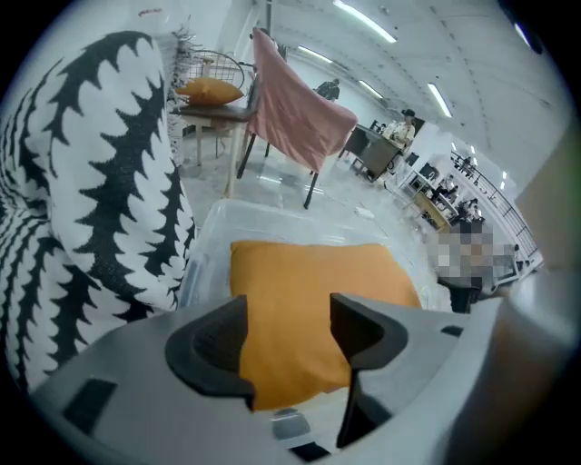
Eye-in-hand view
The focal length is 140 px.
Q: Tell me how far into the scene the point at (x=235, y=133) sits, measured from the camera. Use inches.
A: 17.8 in
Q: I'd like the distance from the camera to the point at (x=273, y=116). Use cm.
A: 60.1 cm
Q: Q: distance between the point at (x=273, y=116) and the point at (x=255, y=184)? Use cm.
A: 43.7 cm
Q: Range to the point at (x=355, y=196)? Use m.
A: 1.417 m
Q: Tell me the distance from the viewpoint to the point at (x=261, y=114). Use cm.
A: 60.1 cm
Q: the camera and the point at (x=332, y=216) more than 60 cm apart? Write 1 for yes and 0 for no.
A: 1
